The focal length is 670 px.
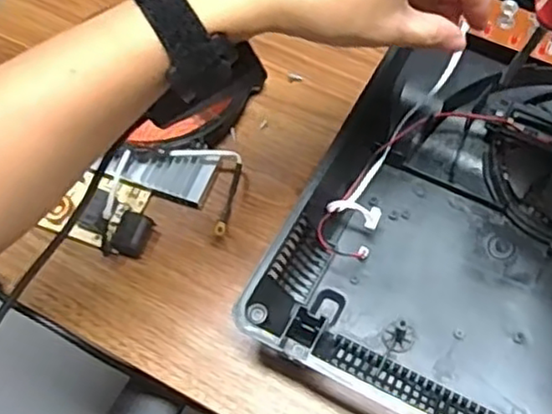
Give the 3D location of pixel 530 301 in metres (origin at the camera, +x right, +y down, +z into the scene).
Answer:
(0.175, 0.065, 0.449)

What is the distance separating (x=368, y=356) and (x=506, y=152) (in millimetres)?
181

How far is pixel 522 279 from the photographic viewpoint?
1.494 ft

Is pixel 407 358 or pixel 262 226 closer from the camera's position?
pixel 407 358

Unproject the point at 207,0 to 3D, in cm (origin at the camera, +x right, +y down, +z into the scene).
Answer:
(-3.2, -9.6, 31.3)

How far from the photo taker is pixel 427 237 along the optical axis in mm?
475

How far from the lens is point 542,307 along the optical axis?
1.465ft

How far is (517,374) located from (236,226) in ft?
0.743

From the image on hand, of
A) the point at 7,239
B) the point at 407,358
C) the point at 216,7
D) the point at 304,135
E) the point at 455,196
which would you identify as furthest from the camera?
the point at 304,135

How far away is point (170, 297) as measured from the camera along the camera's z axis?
499 millimetres

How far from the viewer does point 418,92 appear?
0.513 m

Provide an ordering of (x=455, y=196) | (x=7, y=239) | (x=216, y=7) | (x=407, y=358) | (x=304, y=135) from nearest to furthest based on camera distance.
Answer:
1. (x=216, y=7)
2. (x=7, y=239)
3. (x=407, y=358)
4. (x=455, y=196)
5. (x=304, y=135)

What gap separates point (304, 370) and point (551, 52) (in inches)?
11.83

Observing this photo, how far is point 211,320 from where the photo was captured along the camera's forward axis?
19.18 inches

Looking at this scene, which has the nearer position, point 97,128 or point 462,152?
point 97,128

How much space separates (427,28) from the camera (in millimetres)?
359

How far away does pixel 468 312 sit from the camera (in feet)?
1.472

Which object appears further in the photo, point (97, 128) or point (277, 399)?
point (277, 399)

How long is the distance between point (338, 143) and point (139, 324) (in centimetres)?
19.4

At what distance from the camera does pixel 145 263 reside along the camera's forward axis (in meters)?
0.512

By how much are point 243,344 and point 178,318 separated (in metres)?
0.052

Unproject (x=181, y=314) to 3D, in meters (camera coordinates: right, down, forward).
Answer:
(-0.068, 0.077, 0.491)

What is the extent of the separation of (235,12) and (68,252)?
0.274m
